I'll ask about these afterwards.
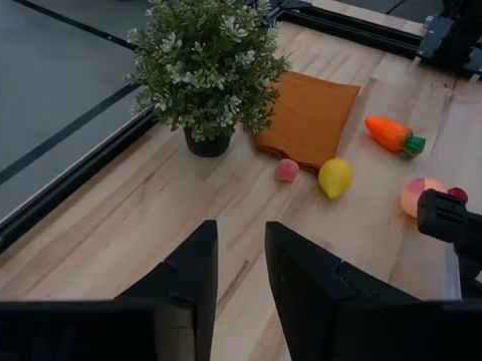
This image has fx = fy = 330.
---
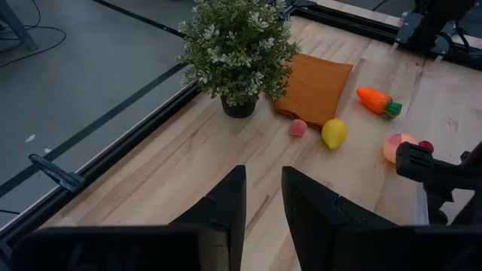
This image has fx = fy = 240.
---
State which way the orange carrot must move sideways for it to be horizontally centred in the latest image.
Left

